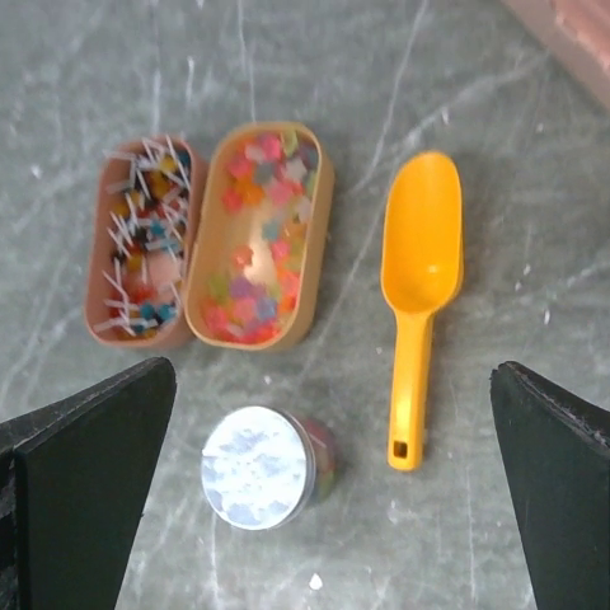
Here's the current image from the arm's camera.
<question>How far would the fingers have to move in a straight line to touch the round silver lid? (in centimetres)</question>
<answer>25.7 centimeters</answer>
